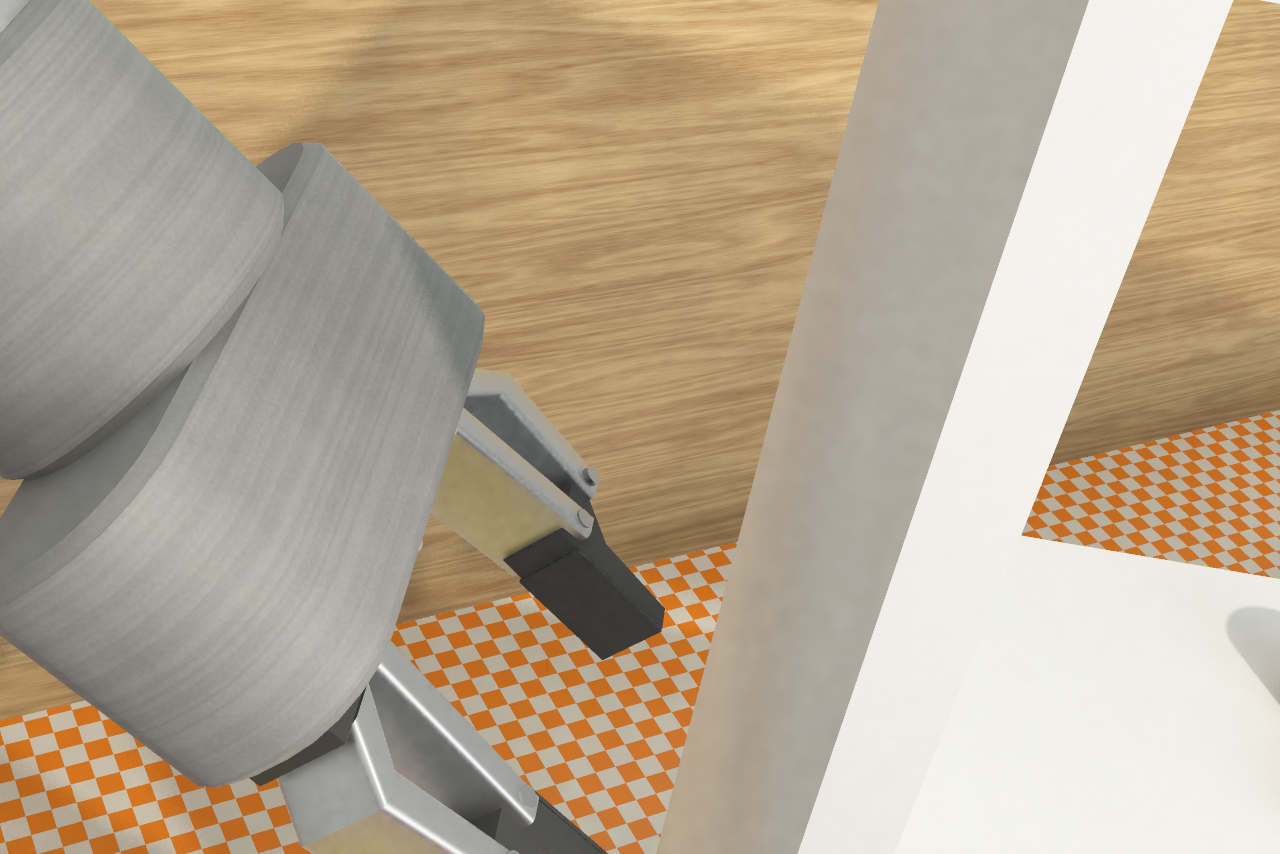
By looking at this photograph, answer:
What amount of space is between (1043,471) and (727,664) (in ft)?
0.654

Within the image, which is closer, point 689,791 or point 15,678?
point 689,791

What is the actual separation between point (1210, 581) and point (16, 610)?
0.960ft

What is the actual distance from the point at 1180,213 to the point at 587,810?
1.402 ft

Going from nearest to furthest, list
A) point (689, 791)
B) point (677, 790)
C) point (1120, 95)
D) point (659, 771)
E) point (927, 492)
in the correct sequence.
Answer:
1. point (1120, 95)
2. point (927, 492)
3. point (689, 791)
4. point (677, 790)
5. point (659, 771)

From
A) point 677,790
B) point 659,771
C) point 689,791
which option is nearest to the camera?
point 689,791

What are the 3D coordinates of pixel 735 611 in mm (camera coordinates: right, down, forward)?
(24, 46, 416)

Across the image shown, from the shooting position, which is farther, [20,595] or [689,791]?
[689,791]

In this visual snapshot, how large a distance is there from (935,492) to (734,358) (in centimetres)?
51.3

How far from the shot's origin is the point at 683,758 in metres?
0.482

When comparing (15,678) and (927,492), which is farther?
(15,678)

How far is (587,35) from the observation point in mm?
598

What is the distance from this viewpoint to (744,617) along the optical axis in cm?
39.7

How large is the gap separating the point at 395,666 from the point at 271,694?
34 millimetres

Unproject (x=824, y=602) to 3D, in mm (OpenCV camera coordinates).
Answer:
(32, 30, 290)

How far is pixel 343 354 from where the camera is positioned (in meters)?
0.308

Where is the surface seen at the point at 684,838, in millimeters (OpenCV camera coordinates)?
(12, 108, 444)

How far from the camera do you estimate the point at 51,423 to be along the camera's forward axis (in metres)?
0.275

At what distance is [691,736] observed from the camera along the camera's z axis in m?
0.470

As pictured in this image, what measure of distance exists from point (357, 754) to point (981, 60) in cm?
15.3

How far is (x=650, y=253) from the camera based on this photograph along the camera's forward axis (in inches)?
26.68

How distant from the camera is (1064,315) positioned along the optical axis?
0.689 feet

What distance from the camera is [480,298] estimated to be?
650 millimetres
